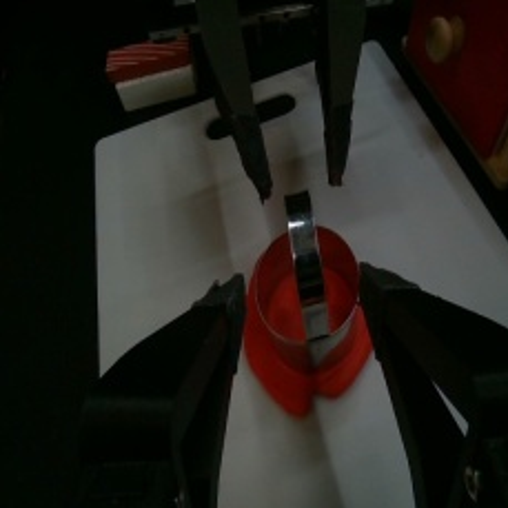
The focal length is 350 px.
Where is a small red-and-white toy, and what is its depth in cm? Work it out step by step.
Pixel: (151, 61)
Edge pixels: (113, 81), (191, 65)
Apparent size = √((191 - 113)² + (81 - 65)²) = 80 px
Physical size ≈ 6.9 cm
Depth = focal length · physical size / apparent size = 350 · 6.9 / 80 = 30.2 cm
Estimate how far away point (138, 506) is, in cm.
6.4
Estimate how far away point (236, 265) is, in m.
0.238
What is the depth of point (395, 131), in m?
0.284
